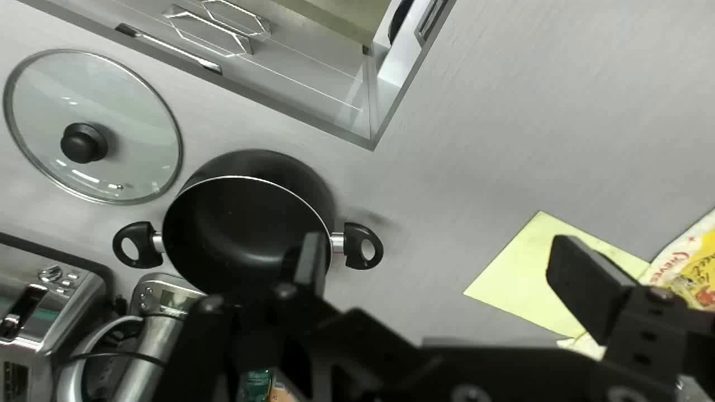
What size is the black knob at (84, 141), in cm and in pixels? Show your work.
Real size ≈ 5.4 cm
Endpoints: (84, 123), (84, 163)
Apparent size = 163 − 123 = 40 px
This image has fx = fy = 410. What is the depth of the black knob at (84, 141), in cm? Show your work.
Depth = focal length × real size ÷ apparent size = 410 × 5.4 ÷ 40 = 55.4 cm
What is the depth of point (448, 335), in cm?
85.6
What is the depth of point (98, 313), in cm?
74.5
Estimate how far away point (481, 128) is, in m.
0.594
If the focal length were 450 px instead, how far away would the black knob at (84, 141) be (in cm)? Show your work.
Depth = focal length × real size ÷ apparent size = 450 × 5.4 ÷ 40 = 60.8 cm
